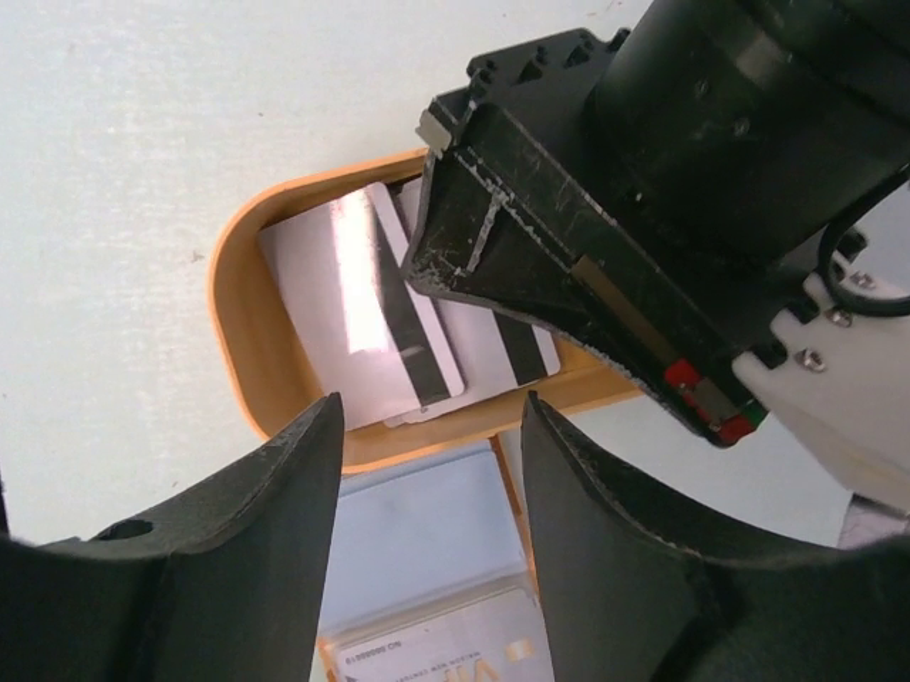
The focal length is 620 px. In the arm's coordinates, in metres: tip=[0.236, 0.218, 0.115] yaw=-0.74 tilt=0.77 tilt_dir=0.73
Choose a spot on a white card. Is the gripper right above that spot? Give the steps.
White card: pixel (367, 326)
Spot straight below the gripper: (409, 354)
Error right in the picture: about -0.016 m
Error up in the picture: about 0.011 m
Picture right, in the arm's axes = (cos(yaw), sin(yaw)) = (cos(-0.74), sin(-0.74)) = (0.738, -0.674)
Picture up, in the arm's axes = (-sin(yaw), cos(yaw)) = (0.674, 0.738)
Move = error right * picture right + error up * picture up = -0.016 * (0.738, -0.674) + 0.011 * (0.674, 0.738) = (-0.004, 0.019) m
Goal = tip + move = (0.236, 0.218) + (-0.004, 0.019) = (0.232, 0.237) m
Length of the move = sqrt((-0.004)^2 + 0.019^2) = 0.019 m
Lined up (within 0.02 m)? 0.019 < 0.02, so yes
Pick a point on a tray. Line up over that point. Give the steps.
Tray: pixel (275, 384)
Spot straight below the gripper: (409, 354)
Error right in the picture: about -0.052 m
Error up in the picture: about -0.012 m
Picture right, in the arm's axes = (cos(yaw), sin(yaw)) = (cos(-0.74), sin(-0.74)) = (0.738, -0.674)
Picture up, in the arm's axes = (-sin(yaw), cos(yaw)) = (0.674, 0.738)
Move = error right * picture right + error up * picture up = -0.052 * (0.738, -0.674) + (-0.012) * (0.674, 0.738) = (-0.046, 0.026) m
Goal = tip + move = (0.236, 0.218) + (-0.046, 0.026) = (0.190, 0.244) m
Length of the move = sqrt((-0.046)^2 + 0.026^2) = 0.053 m
Lined up before the move (within 0.02 m)? 0.053 >= 0.02, so no
